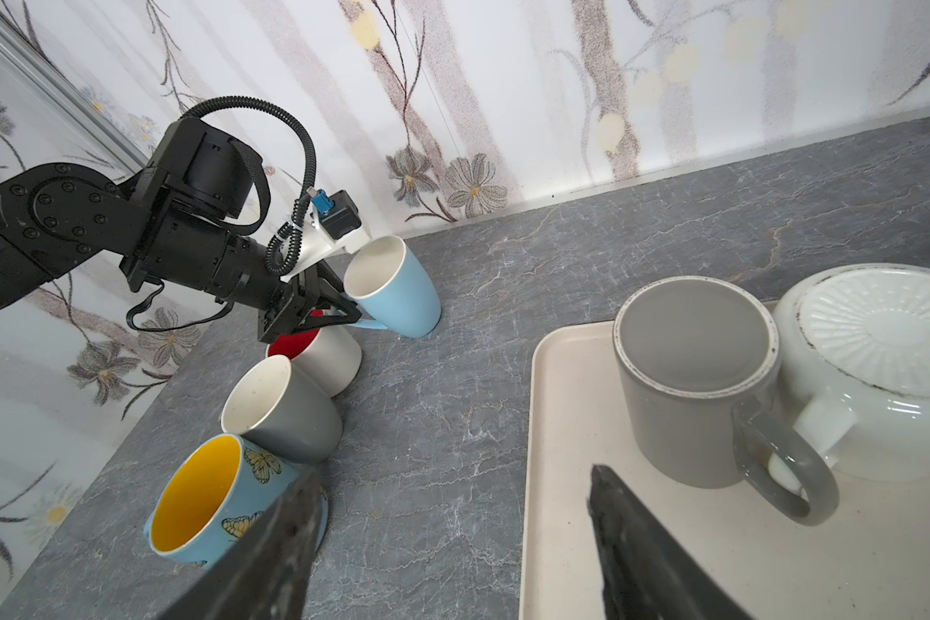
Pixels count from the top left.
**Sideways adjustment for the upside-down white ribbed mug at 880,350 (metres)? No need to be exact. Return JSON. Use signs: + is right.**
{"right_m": 0.21}

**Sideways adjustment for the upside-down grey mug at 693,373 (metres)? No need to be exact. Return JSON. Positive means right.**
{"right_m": 0.12}

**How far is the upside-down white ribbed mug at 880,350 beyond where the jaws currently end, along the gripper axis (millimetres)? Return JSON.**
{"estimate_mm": 82}

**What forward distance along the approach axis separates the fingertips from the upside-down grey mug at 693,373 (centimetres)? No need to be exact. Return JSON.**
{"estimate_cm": 8}

